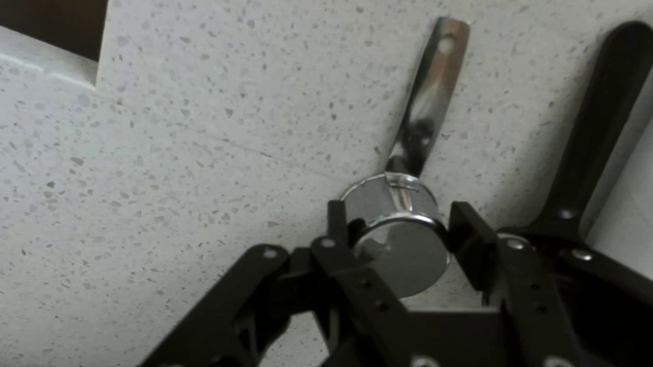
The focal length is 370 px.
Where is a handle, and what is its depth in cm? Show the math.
Pixel: (441, 64)
Edge pixels: (411, 92), (448, 104)
Size in pixels = sqrt((448 - 411)^2 + (104 - 92)^2) = 39 px
Actual size: about 1.7 cm
Depth = focal length * actual size / size in pixels = 370 * 1.7 / 39 = 16.1 cm
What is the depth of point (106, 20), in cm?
14.7
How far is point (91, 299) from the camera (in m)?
0.204
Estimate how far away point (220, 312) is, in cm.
9.1
